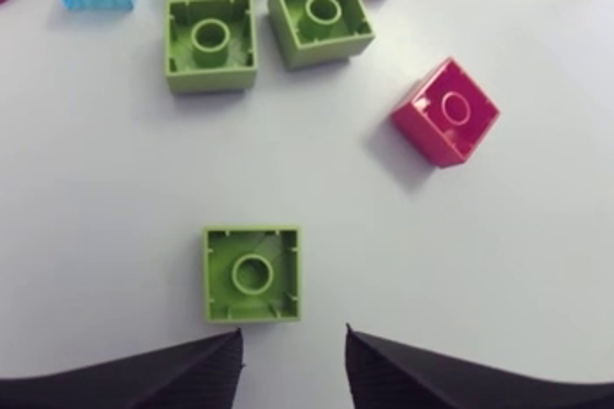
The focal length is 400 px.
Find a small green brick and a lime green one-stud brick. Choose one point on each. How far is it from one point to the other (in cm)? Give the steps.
Small green brick: at (251, 254), depth: about 13.9 cm
Lime green one-stud brick: at (209, 23), depth: about 12.6 cm
Difference across the image: about 8.3 cm
Depth difference = 13.9 - 12.6 = 1.3 cm
Straight-line distance = sqrt(difference across the image^2 + depth difference^2) = sqrt(8.3^2 + 1.3^2) = 8.4 cm
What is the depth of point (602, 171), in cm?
18.4
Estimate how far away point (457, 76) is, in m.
0.142
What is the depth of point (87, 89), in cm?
13.8
